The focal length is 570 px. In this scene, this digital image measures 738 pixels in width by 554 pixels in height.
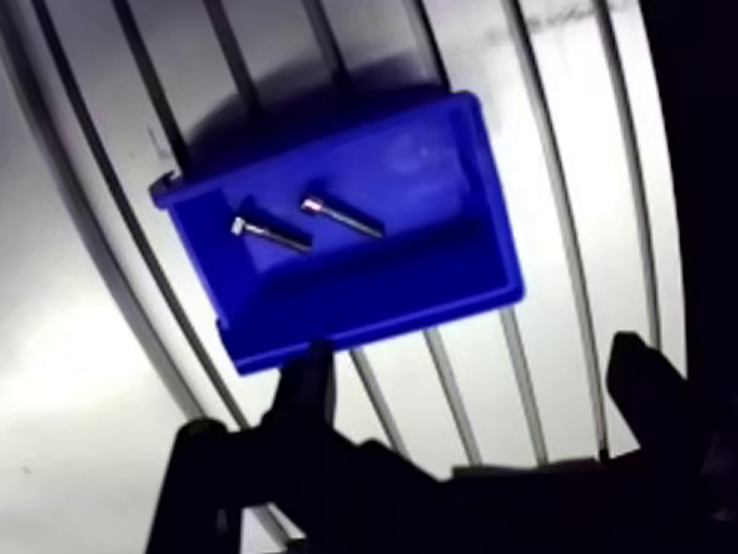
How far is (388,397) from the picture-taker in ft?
1.253

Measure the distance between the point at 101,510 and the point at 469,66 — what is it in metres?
0.454

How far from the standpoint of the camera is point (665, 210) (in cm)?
32.1

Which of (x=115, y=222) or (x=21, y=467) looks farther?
(x=21, y=467)

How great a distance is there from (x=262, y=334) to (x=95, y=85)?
17.6cm

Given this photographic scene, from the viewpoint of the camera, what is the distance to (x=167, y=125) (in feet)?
1.011

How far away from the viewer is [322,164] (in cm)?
31.2

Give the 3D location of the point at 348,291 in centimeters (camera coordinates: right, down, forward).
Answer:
(-1.1, 0.8, 31.3)

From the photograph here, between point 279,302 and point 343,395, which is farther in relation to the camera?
point 343,395

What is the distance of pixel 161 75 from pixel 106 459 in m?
0.298

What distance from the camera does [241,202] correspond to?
0.321 m

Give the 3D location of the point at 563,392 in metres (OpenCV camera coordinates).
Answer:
(0.137, 0.082, 0.381)

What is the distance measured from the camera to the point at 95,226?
33.1 centimetres

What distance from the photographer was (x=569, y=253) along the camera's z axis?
34.1cm

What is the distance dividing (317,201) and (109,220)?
135 mm

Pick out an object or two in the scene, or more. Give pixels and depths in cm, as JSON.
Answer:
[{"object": "blue bin", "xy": [386, 288], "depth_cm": 30.3}]

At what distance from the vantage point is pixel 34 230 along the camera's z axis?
321 mm

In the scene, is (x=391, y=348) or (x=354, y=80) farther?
(x=391, y=348)
